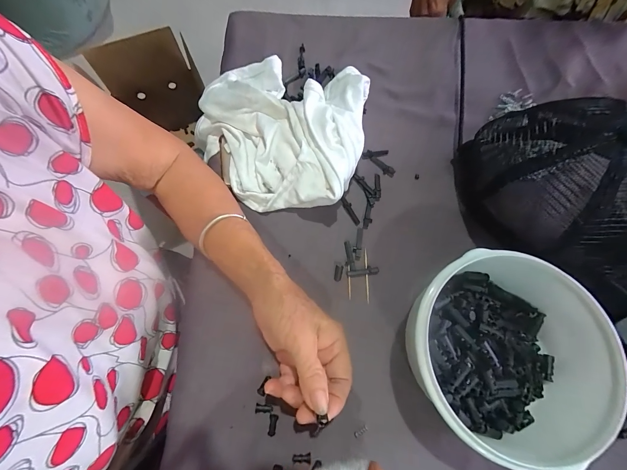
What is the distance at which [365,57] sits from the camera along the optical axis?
1.398 ft

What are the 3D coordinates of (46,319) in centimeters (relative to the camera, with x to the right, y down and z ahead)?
(-17.4, 5.5, 18.5)

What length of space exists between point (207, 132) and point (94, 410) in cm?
31.2

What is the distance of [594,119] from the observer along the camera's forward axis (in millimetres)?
256

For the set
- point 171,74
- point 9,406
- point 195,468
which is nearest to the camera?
point 9,406

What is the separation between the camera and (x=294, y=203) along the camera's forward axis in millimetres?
332

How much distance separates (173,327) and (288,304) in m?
0.174

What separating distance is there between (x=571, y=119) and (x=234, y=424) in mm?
429

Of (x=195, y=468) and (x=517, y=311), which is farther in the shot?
(x=517, y=311)

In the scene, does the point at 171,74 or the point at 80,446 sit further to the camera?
the point at 171,74

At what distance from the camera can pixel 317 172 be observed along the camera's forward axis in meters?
0.313

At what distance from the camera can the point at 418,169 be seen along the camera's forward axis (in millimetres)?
361

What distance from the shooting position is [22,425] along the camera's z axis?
170 millimetres

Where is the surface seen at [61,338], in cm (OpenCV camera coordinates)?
(-17.6, 7.3, 19.9)

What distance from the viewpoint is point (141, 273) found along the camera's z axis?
26.5 cm

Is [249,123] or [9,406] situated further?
[249,123]

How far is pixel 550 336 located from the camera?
0.929ft

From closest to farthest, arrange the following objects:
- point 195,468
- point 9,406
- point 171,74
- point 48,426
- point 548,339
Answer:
point 9,406
point 48,426
point 195,468
point 548,339
point 171,74

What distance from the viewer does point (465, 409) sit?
0.779 feet

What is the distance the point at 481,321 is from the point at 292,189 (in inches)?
9.10

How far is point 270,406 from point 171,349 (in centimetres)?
14.1

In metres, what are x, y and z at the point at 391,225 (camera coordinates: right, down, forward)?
(0.100, -0.013, 0.365)

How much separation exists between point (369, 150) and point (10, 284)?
352 millimetres
